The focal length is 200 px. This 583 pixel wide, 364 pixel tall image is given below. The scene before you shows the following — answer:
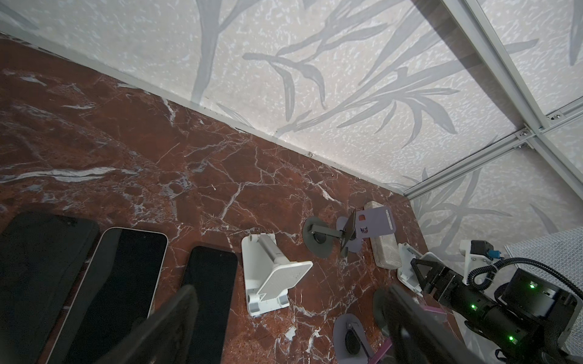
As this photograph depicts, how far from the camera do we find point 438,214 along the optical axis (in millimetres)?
735

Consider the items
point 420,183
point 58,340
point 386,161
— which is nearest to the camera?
point 58,340

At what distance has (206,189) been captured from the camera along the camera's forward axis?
35.4 centimetres

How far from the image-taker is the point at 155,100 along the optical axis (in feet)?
1.249

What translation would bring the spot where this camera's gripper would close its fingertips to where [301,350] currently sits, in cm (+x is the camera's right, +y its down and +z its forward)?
(1.7, 19.5, 22.0)

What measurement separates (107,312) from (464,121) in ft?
2.656

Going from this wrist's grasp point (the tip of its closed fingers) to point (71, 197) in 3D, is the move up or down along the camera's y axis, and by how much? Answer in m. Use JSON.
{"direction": "up", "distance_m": 0.031}

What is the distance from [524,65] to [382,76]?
0.307 m

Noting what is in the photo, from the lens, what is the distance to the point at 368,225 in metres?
0.446

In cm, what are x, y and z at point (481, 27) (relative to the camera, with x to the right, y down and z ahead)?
(32.0, -24.1, 34.1)

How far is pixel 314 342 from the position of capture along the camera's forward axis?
33.2 centimetres

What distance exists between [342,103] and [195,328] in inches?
18.96

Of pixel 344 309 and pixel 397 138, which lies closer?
pixel 344 309

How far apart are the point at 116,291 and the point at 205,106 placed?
1.177ft

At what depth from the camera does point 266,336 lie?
298 millimetres

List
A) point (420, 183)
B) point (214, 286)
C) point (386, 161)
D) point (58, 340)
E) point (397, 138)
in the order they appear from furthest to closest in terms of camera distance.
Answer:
1. point (420, 183)
2. point (386, 161)
3. point (397, 138)
4. point (214, 286)
5. point (58, 340)

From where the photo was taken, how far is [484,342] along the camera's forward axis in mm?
564

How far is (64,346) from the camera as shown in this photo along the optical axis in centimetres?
19.5

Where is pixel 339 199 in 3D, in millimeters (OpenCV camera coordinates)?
(133, 46, 548)

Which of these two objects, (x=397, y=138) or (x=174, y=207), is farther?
(x=397, y=138)

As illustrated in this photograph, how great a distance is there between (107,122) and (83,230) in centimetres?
16.5

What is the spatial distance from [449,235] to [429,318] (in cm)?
80.4

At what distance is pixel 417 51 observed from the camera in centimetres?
40.4

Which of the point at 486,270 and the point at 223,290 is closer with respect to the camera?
the point at 223,290

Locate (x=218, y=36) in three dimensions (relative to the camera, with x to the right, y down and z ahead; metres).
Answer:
(-0.125, -0.238, 0.359)

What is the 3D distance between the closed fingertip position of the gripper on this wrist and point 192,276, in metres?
0.237

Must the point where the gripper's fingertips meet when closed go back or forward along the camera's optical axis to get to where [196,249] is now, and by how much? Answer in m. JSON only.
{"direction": "forward", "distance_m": 0.199}
